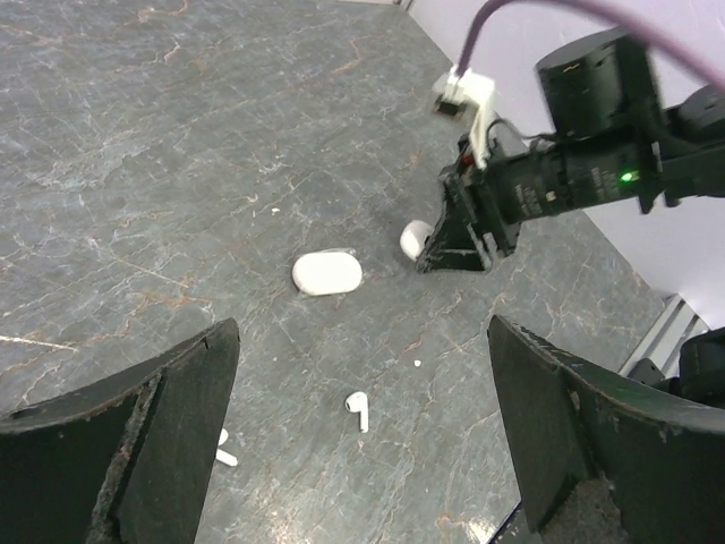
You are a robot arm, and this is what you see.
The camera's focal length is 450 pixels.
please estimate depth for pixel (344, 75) About 62.0 centimeters.
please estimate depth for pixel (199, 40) About 52.5 centimeters.
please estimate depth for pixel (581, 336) About 54.7 centimeters.
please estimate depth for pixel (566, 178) About 33.6 centimeters.
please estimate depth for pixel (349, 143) About 54.6 centimeters.
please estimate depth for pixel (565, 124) About 31.1 centimeters.
